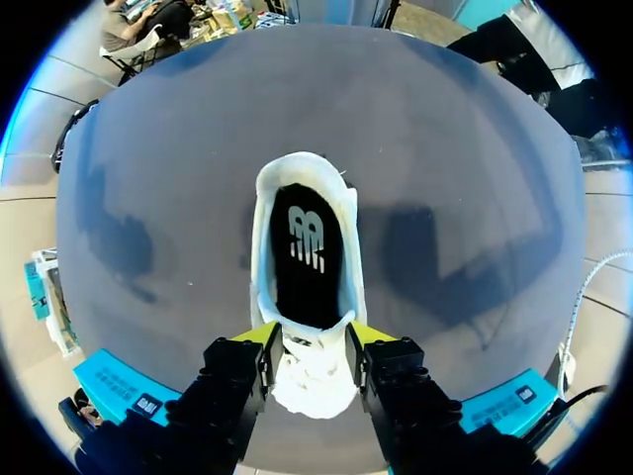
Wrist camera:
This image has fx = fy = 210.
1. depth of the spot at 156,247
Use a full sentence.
The camera's distance to the spot at 156,247 comes out to 23.2 centimeters.
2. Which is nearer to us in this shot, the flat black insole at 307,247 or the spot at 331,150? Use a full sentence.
Comparing the flat black insole at 307,247 with the spot at 331,150, the nearer to the camera is the flat black insole at 307,247.
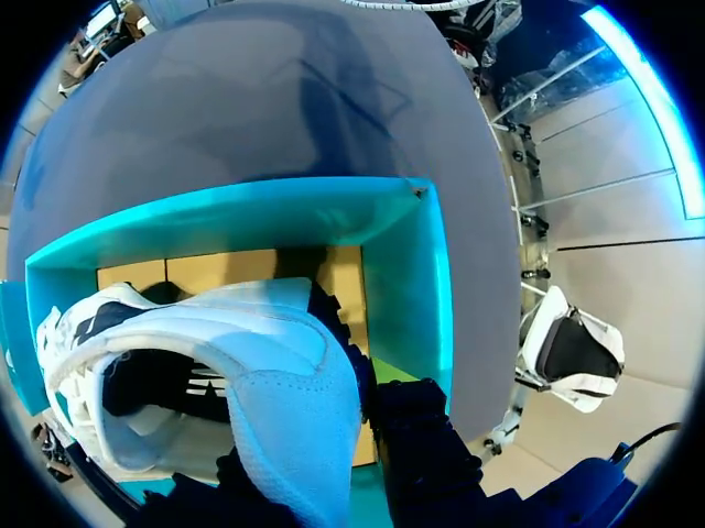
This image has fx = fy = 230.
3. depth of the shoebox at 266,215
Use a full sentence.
The camera's distance to the shoebox at 266,215 comes out to 10.9 centimeters.
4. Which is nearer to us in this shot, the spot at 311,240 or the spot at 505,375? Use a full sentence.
Comparing the spot at 311,240 with the spot at 505,375, the nearer to the camera is the spot at 311,240.
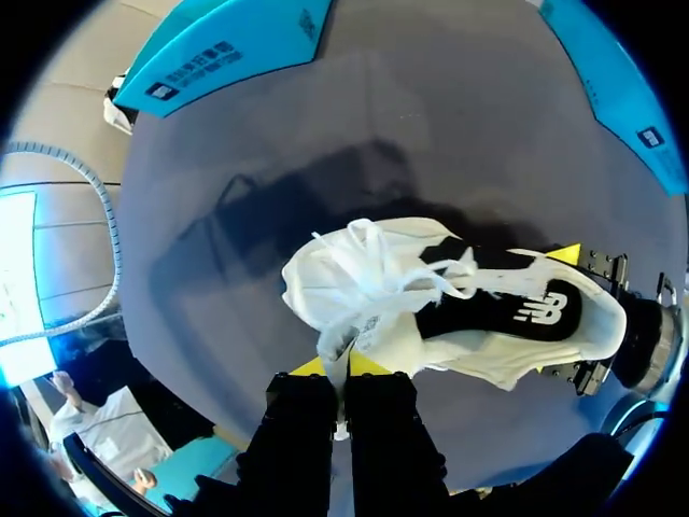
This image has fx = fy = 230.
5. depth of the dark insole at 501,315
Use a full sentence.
The camera's distance to the dark insole at 501,315 comes out to 15.2 centimeters.
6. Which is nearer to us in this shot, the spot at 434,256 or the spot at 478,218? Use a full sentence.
Comparing the spot at 434,256 with the spot at 478,218, the nearer to the camera is the spot at 434,256.
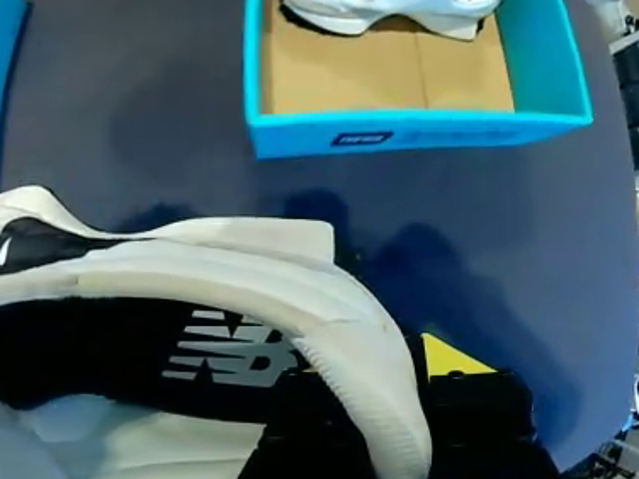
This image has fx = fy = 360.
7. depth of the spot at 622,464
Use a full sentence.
The camera's distance to the spot at 622,464 comes out to 120.1 centimeters.
